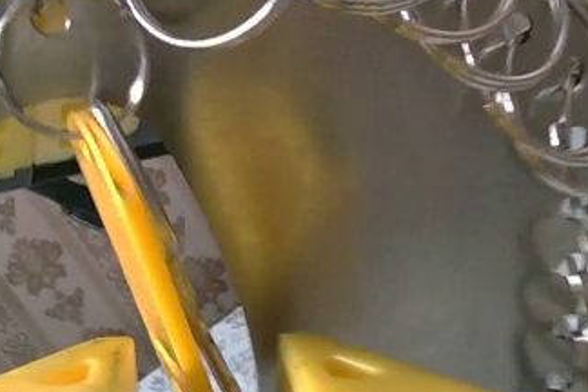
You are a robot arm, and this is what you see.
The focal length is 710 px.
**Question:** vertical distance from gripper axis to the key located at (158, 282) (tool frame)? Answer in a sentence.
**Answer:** The gripper-frame vertical offset from the gripper line to the key located at (158, 282) comes out to 2.4 cm up.

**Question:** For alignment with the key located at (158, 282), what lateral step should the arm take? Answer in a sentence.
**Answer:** The TCP must translate sideways to align with the key located at (158, 282), by 0.5 cm to the left.

